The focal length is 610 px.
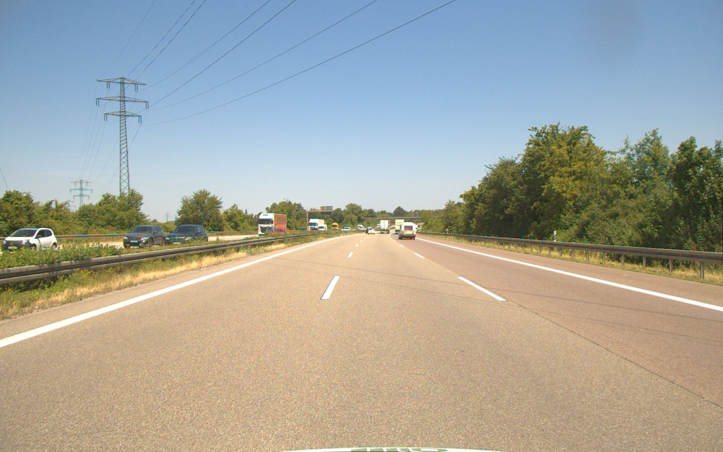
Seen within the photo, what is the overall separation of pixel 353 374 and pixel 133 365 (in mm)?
2419

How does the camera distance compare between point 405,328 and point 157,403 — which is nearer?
point 157,403

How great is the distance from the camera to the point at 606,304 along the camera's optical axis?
11788 millimetres

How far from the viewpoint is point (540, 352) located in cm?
738

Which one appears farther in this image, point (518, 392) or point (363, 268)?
point (363, 268)

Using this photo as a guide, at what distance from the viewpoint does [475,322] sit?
9577 millimetres

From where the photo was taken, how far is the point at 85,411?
5009 mm

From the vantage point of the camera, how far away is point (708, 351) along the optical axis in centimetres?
743

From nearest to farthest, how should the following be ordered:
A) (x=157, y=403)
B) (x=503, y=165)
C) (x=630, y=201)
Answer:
(x=157, y=403)
(x=630, y=201)
(x=503, y=165)

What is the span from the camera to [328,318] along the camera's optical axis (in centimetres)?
984

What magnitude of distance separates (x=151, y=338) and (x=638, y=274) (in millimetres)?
15845

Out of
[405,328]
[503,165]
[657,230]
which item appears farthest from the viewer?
[503,165]

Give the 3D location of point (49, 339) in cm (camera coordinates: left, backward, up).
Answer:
(425, -814, -150)

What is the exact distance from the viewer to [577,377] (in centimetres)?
620

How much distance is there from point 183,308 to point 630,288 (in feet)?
34.5

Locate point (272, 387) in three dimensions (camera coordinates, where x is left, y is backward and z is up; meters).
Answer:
(0.90, -5.75, -1.48)

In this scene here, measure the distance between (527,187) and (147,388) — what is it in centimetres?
5631

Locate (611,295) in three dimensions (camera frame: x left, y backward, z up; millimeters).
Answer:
(-5427, -13529, -1542)

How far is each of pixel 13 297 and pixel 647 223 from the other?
27.9 m

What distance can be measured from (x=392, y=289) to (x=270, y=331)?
6.35 m

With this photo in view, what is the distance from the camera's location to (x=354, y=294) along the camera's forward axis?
1347 centimetres

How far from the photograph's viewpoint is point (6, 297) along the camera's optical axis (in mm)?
11182
